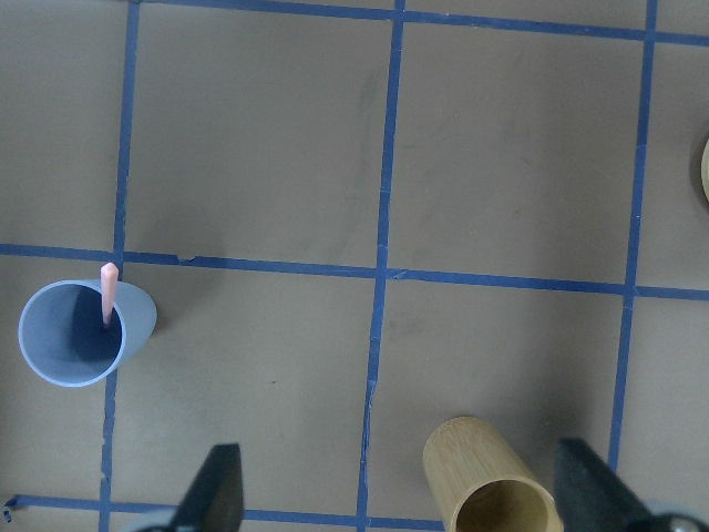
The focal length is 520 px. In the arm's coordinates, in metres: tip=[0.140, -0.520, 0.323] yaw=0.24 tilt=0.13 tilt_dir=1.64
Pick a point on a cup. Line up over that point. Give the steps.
Cup: pixel (68, 346)
Where the gripper would land: (363, 335)
Gap right in the picture ≈ -0.244 m
Gap up in the picture ≈ 0.004 m
Picture right, in the arm's axes = (cos(yaw), sin(yaw)) = (cos(0.24), sin(0.24)) = (0.971, 0.238)
Picture up, in the arm's axes = (-sin(yaw), cos(yaw)) = (-0.238, 0.971)
Move = gap right * picture right + gap up * picture up = -0.244 * (0.971, 0.238) + 0.004 * (-0.238, 0.971) = (-0.238, -0.054) m
Target = tip + move = (0.140, -0.520) + (-0.238, -0.054) = (-0.098, -0.574) m
Length of the move = sqrt((-0.238)^2 + (-0.054)^2) = 0.244 m
Lined up to begin with (within 0.02 m)? 0.244 >= 0.02, so no
